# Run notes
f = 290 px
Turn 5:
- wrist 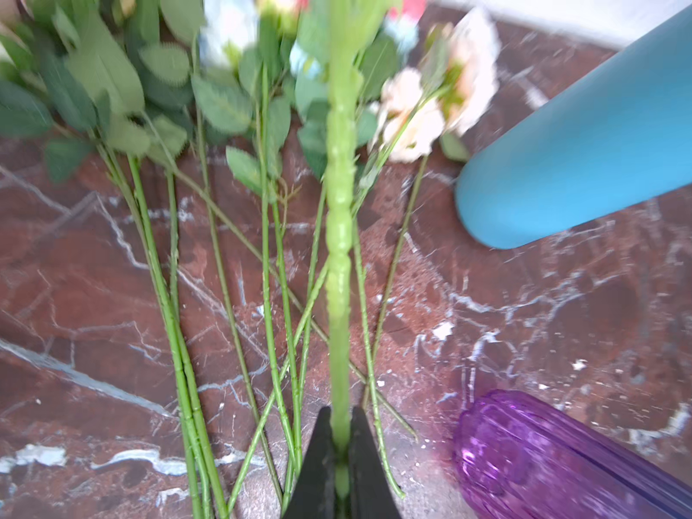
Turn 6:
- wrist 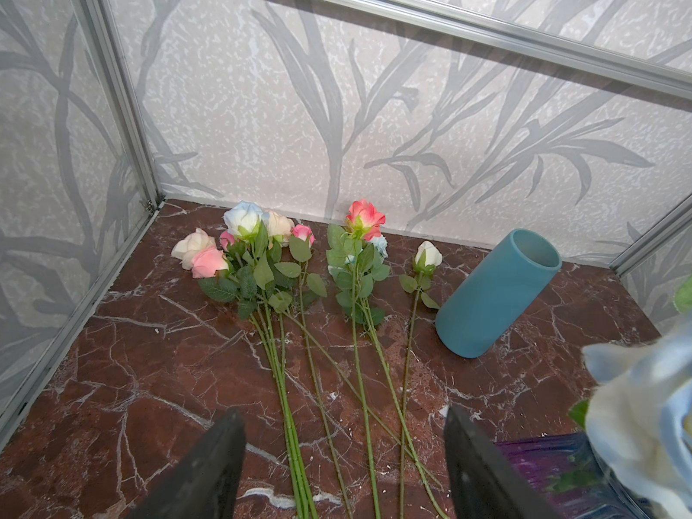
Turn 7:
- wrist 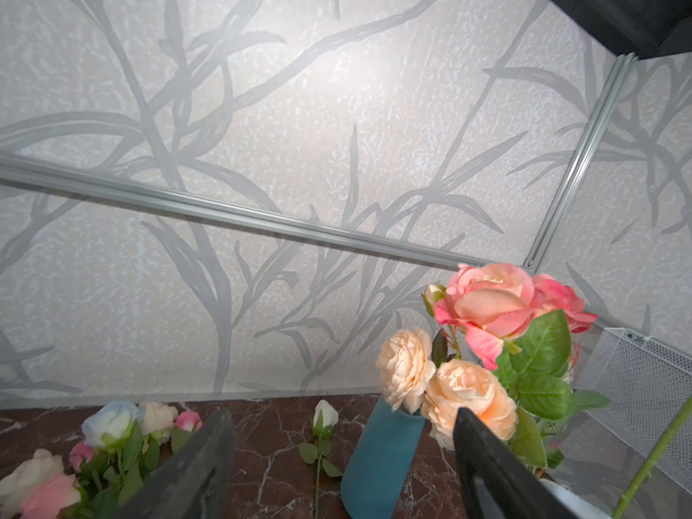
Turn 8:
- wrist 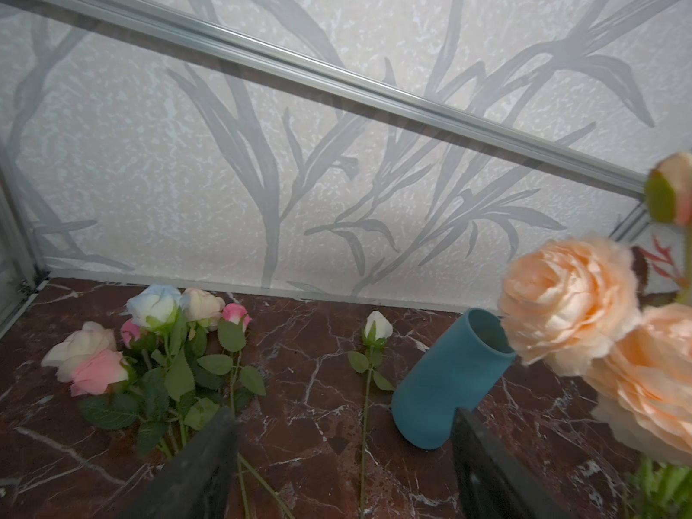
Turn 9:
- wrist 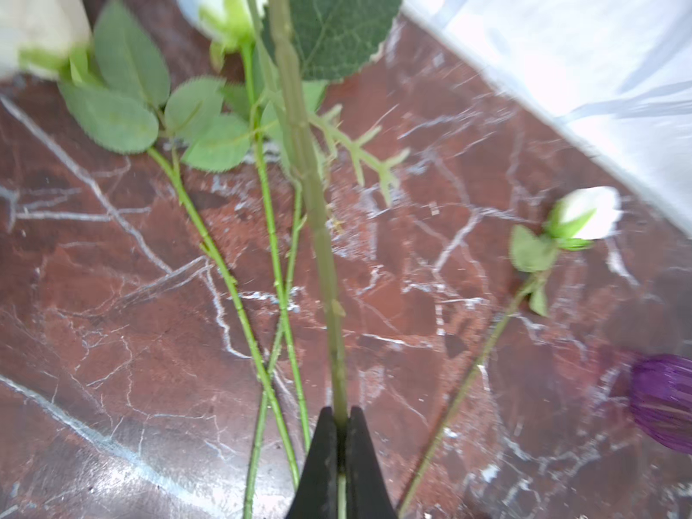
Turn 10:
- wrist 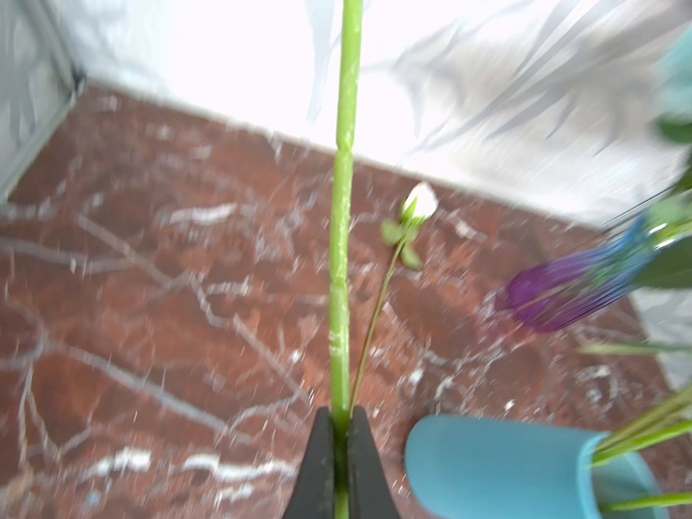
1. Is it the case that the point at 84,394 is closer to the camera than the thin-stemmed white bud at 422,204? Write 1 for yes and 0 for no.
1
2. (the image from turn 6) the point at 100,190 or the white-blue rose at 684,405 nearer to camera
Should be the white-blue rose at 684,405.
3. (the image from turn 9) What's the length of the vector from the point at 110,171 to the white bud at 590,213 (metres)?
Approximately 0.426 meters.
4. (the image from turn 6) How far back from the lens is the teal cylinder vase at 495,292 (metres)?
I'd estimate 0.415 meters.
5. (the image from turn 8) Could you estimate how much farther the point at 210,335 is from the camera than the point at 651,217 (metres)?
Just about 0.352 meters.
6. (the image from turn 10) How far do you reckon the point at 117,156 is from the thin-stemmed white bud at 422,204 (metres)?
About 0.475 meters apart.
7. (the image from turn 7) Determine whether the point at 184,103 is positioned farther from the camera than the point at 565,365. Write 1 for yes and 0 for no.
1
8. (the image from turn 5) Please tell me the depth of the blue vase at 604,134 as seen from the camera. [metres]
Looks like 0.173 meters.
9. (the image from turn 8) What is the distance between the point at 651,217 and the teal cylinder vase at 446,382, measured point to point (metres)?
They're about 0.297 meters apart.
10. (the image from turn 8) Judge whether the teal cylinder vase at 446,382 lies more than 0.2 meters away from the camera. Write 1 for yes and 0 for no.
1
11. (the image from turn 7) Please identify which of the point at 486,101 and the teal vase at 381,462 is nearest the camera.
The teal vase at 381,462, by the look of it.
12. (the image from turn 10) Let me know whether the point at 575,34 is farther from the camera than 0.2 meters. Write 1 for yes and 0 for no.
1
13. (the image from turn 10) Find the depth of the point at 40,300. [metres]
0.318 meters from the camera.
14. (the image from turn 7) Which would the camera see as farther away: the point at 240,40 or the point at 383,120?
Farther: the point at 383,120
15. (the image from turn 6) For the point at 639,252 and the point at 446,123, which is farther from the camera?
The point at 639,252, by depth.
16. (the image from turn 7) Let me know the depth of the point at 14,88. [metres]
The depth is 0.391 meters.
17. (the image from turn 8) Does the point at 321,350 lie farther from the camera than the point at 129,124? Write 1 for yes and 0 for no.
1
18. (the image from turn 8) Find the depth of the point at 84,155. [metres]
About 0.422 meters.
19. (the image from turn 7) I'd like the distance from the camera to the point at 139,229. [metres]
I'd estimate 0.503 meters.
